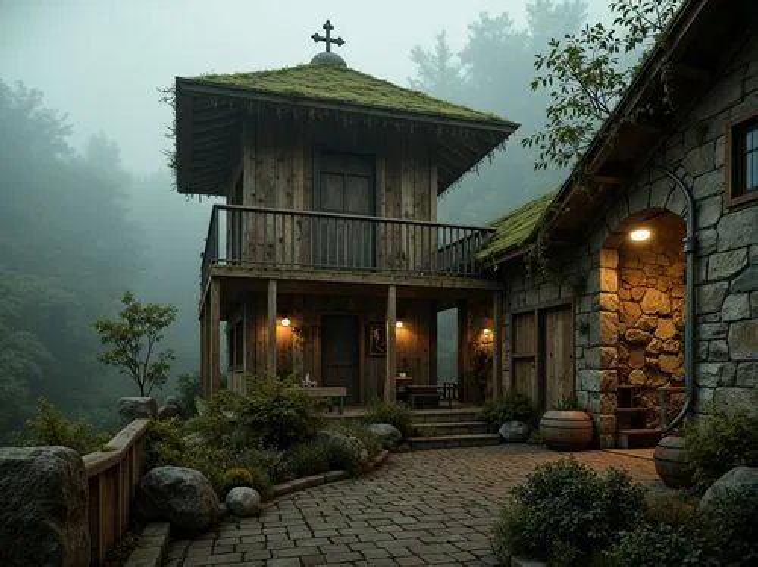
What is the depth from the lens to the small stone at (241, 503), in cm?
565.2
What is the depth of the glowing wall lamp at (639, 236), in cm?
914.8
